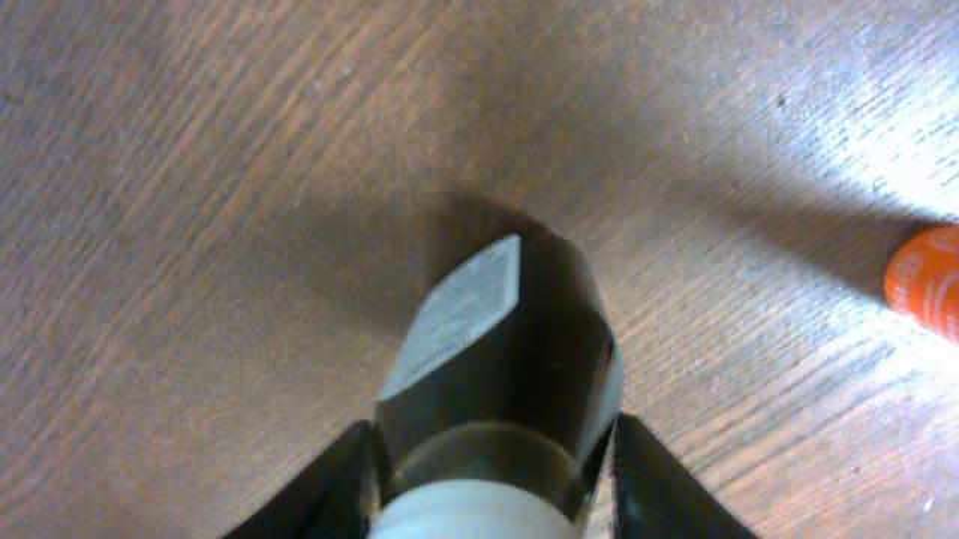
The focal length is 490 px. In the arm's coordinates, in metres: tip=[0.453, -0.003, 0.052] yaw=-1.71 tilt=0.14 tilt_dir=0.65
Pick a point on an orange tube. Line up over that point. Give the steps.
Orange tube: pixel (923, 267)
Spot straight below the gripper: (494, 317)
Gap right in the picture: about 0.110 m
Gap up in the picture: about 0.023 m
Picture right, in the arm's axes = (cos(yaw), sin(yaw)) = (cos(-1.71), sin(-1.71)) = (-0.139, -0.990)
Picture up, in the arm's axes = (-sin(yaw), cos(yaw)) = (0.990, -0.139)
Move = gap right * picture right + gap up * picture up = 0.110 * (-0.139, -0.990) + 0.023 * (0.990, -0.139) = (0.007, -0.112) m
Target = tip + move = (0.453, -0.003) + (0.007, -0.112) = (0.460, -0.115) m
Distance to move = sqrt(0.007^2 + (-0.112)^2) = 0.112 m
Lined up to begin with (within 0.02 m)? 0.112 >= 0.02, so no
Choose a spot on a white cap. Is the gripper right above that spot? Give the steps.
White cap: pixel (460, 508)
Spot straight below the gripper: (494, 317)
Gap right in the picture: about 0.002 m
Gap up in the picture: about 0.017 m (as if seen from straight overhead; perspective puts the point's pixel below the landing spot)
Picture right, in the arm's axes = (cos(yaw), sin(yaw)) = (cos(-1.71), sin(-1.71)) = (-0.139, -0.990)
Picture up, in the arm's axes = (-sin(yaw), cos(yaw)) = (0.990, -0.139)
Move = gap right * picture right + gap up * picture up = 0.002 * (-0.139, -0.990) + 0.017 * (0.990, -0.139) = (0.017, -0.004) m
Target = tip + move = (0.453, -0.003) + (0.017, -0.004) = (0.470, -0.007) m
Distance to move = sqrt(0.017^2 + (-0.004)^2) = 0.017 m
Lined up (within 0.02 m)? 0.017 < 0.02, so yes
